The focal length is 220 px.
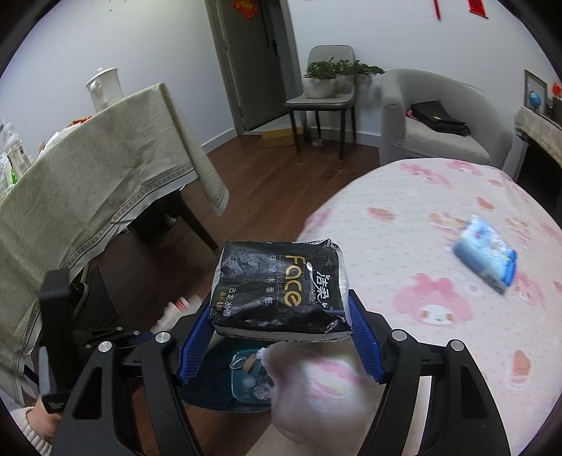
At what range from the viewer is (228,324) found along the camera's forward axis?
0.298 feet

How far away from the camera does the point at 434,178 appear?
24.1cm

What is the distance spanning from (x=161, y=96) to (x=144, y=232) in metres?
0.889

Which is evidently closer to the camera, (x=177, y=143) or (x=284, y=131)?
(x=177, y=143)

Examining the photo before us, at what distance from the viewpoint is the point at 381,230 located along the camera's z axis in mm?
194

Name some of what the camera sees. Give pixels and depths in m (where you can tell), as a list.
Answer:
- grey armchair [439, 119]: 0.774 m
- beige patterned cloth [98, 168]

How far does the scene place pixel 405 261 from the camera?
16.5 cm

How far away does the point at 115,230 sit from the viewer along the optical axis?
1.340 ft

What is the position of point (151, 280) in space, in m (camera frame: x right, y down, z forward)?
(-0.623, 0.213, 0.891)

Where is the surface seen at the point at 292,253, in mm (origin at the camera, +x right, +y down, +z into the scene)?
(6, 9, 113)

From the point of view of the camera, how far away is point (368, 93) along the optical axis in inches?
47.75

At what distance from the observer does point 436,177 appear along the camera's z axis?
0.243 metres

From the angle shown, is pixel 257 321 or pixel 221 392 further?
pixel 221 392

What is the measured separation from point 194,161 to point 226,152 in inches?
58.32

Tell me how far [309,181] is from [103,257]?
4.755 feet

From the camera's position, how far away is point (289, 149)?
5.325ft

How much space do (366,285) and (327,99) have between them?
1.288m

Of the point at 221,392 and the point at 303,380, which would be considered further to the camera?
the point at 221,392
